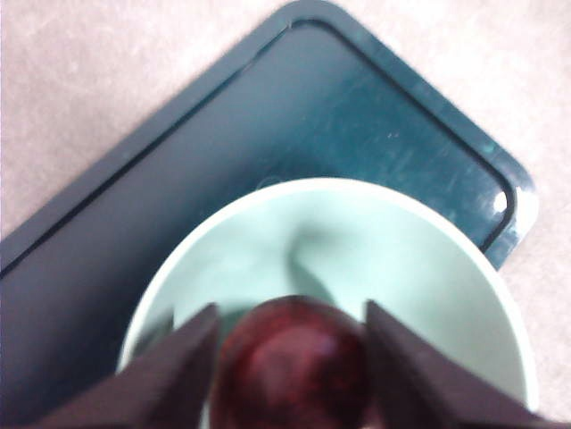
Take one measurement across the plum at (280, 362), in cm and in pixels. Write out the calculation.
Real size ≈ 4.0 cm
Opposite edges: (218, 362), (367, 362)
Size in pixels = 367 − 218 = 149 px
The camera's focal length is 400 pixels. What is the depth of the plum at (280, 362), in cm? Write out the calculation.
Distance from the camera = focal length × real size / size in pixels = 400 × 4.0 / 149 = 10.7 cm
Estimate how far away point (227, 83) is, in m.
0.198
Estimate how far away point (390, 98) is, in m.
0.205
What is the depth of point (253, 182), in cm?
18.8
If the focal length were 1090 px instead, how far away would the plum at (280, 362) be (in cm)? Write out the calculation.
Distance from the camera = focal length × real size / size in pixels = 1090 × 4.0 / 149 = 29.3 cm
